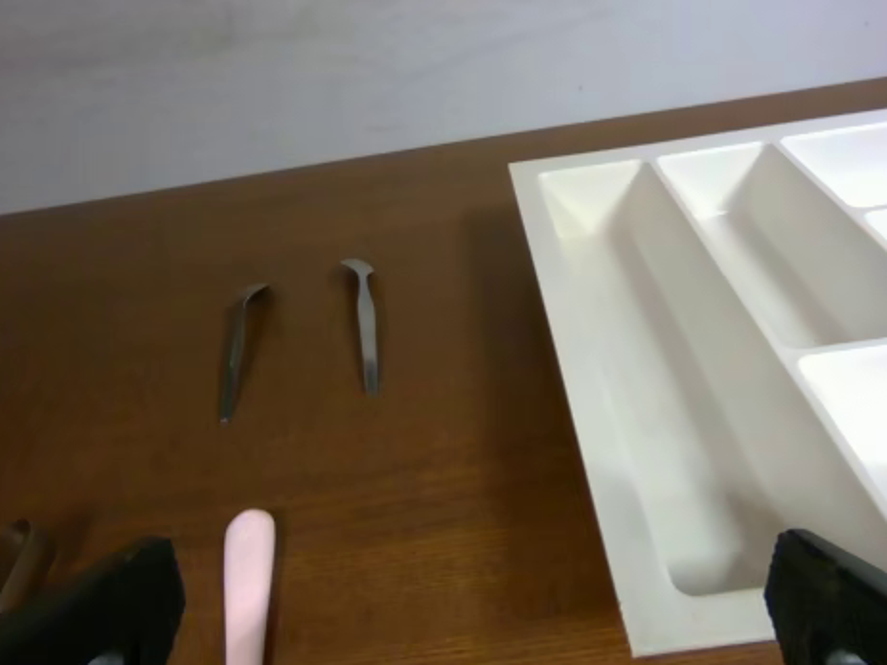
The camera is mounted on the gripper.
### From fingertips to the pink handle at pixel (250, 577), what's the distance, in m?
0.199

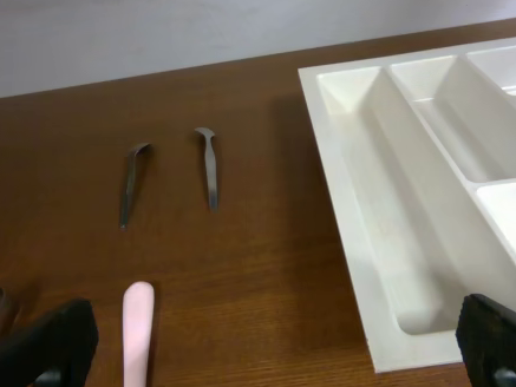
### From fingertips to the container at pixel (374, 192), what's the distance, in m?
0.257

